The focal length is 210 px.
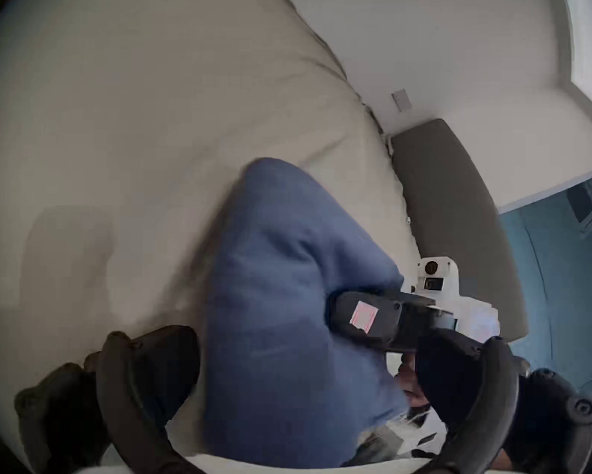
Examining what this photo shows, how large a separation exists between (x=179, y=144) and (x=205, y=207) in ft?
0.135

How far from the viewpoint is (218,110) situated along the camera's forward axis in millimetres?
136

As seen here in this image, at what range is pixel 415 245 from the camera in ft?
2.993

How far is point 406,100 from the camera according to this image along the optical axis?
1.123m

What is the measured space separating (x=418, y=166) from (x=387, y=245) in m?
1.021

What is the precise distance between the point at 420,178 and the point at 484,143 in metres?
0.695

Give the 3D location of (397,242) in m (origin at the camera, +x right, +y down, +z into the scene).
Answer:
(0.278, 0.015, 0.540)

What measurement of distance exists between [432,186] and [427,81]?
0.737 metres

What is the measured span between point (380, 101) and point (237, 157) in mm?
1470

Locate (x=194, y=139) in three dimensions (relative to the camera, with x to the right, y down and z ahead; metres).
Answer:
(-0.065, -0.060, 0.115)

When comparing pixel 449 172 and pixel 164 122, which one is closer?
pixel 164 122

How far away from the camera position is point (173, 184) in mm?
99

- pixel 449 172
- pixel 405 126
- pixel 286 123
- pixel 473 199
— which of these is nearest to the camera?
pixel 286 123

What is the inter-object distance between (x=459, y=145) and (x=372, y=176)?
1040 millimetres

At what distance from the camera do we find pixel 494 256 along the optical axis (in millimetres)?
690

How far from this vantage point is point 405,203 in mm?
997

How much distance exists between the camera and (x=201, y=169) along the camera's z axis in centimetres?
11.5

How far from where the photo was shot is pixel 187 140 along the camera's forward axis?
0.110 metres

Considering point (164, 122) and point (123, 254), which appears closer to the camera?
point (123, 254)

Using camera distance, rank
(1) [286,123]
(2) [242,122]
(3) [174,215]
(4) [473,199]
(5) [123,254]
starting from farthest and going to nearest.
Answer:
1. (4) [473,199]
2. (1) [286,123]
3. (2) [242,122]
4. (3) [174,215]
5. (5) [123,254]

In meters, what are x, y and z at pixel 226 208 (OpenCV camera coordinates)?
(-0.043, -0.017, 0.126)

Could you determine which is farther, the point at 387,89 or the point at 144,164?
the point at 387,89

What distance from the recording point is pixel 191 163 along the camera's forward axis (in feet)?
0.362
